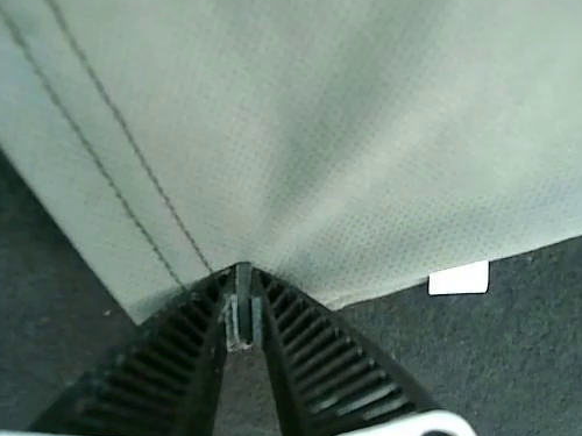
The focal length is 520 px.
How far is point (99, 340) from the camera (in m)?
0.15
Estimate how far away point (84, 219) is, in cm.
14.2
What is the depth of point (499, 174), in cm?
15.7
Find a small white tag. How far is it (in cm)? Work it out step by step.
Position in the image: (459, 278)
Edges: (429, 279), (488, 277)
Size in pixels = sqrt((488 - 429)**2 + (279 - 277)**2) = 59 px
Actual size ~ 1.8 cm
Depth = focal length * actual size / size in pixels = 520 * 1.8 / 59 = 15.9 cm
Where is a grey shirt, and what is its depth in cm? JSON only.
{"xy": [332, 111], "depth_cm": 14.3}
